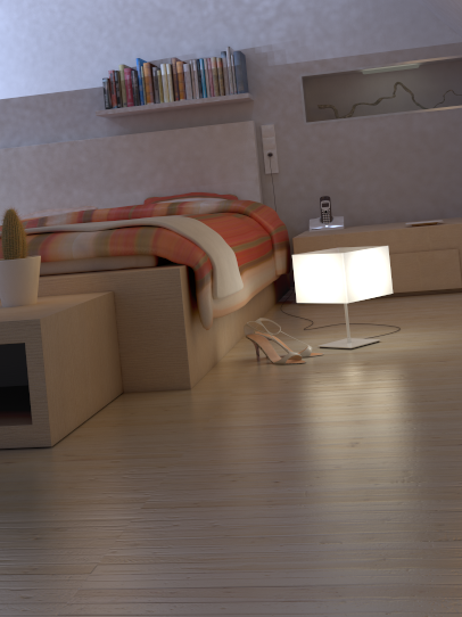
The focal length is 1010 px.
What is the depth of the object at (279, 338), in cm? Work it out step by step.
Opposite edges: (246, 325), (321, 355)
Physical span ~ 27.4 cm
Span in pixels = sqrt((321 - 246)**2 + (355 - 325)**2) = 81 px
Depth = focal length * physical span / span in pixels = 1010 * 27.4 / 81 = 341.7 cm
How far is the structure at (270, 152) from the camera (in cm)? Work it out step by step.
Opposite edges: (267, 124), (272, 174)
Physical span ~ 29.3 cm
Span in pixels = sqrt((272 - 267)**2 + (174 - 124)**2) = 50 px
Depth = focal length * physical span / span in pixels = 1010 * 29.3 / 50 = 591.9 cm
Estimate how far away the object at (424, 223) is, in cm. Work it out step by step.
Opposite edges: (405, 225), (443, 222)
Physical span ~ 18.9 cm
Span in pixels = sqrt((443 - 405)**2 + (225 - 222)**2) = 38 px
Depth = focal length * physical span / span in pixels = 1010 * 18.9 / 38 = 502.3 cm
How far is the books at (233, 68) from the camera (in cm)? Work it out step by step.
Opposite edges: (229, 48), (234, 93)
Physical span ~ 26.4 cm
Span in pixels = sqrt((234 - 229)**2 + (93 - 48)**2) = 45 px
Depth = focal length * physical span / span in pixels = 1010 * 26.4 / 45 = 592.5 cm
